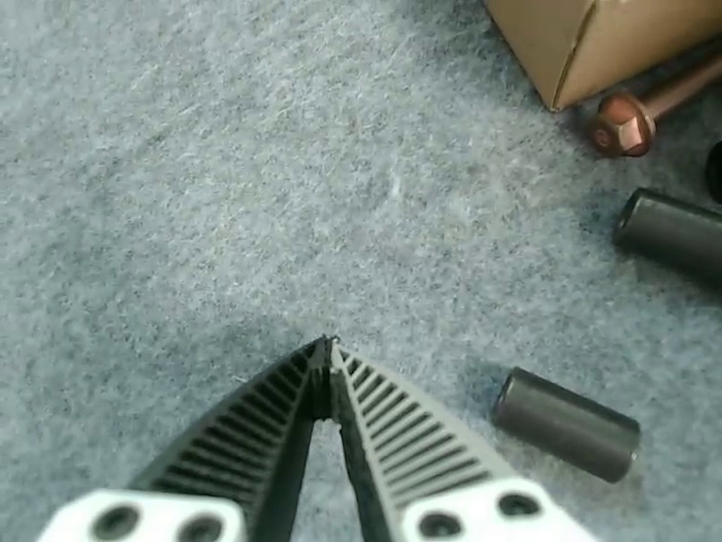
| depth gap the spot at [97, 465] vs the lone sleeve at [566, 425] | 36 mm |
| the spot at [672, 403] to the spot at [267, 400] depth separation | 38 mm |
| depth at the spot at [357, 96] | 180 mm |
| measured distance the spot at [672, 403] to the spot at [429, 373] | 67 mm |
| camera depth of the spot at [314, 203] | 174 mm |
| estimated depth of the spot at [413, 519] | 72 mm |
| depth reading for the spot at [429, 373] | 156 mm |
